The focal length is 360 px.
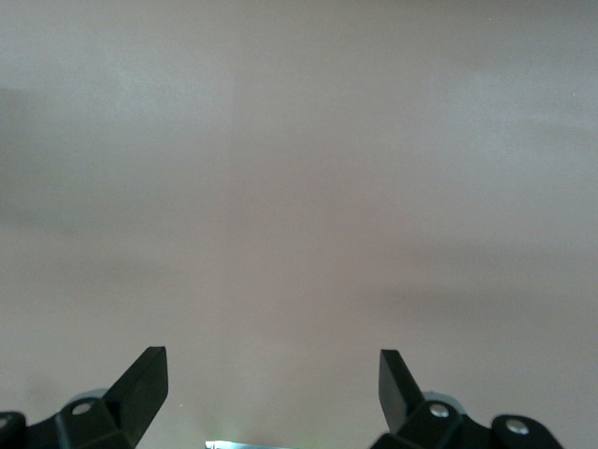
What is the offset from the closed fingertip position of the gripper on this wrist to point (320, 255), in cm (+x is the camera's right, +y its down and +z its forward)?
(4.2, -1.0, 44.0)

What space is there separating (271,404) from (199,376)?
0.143 m

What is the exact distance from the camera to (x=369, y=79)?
0.544 m

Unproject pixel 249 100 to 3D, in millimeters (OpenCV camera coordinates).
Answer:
(-81, -193, 556)

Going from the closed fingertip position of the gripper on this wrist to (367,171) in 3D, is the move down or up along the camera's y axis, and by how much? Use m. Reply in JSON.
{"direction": "up", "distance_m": 0.146}

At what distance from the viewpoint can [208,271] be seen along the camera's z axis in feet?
2.021

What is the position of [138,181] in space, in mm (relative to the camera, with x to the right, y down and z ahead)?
(-265, -73, 587)

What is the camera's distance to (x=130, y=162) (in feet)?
1.907

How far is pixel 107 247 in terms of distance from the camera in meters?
0.612

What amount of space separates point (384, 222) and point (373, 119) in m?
0.163

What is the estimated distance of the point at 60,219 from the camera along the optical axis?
23.80 inches

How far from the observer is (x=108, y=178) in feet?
1.927

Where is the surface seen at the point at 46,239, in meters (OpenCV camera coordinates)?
(-0.437, 0.024, 0.613)

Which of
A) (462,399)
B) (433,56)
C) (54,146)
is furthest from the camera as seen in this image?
(462,399)

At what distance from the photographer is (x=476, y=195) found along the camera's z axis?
0.576m

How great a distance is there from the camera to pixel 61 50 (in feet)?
1.799

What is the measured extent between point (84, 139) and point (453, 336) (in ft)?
2.294

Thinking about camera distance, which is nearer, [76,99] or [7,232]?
[76,99]

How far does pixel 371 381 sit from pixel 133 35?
2.273ft

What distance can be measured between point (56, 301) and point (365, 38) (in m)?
0.679

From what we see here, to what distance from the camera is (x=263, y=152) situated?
572mm

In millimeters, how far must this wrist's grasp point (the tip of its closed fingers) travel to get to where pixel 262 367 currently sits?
529

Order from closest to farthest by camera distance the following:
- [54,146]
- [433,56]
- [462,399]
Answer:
1. [433,56]
2. [54,146]
3. [462,399]

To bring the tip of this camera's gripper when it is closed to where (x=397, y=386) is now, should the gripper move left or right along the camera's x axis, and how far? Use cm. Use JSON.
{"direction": "right", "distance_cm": 4.3}

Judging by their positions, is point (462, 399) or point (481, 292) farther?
point (462, 399)

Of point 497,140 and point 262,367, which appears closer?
point 497,140

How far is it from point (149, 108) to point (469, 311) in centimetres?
62.2
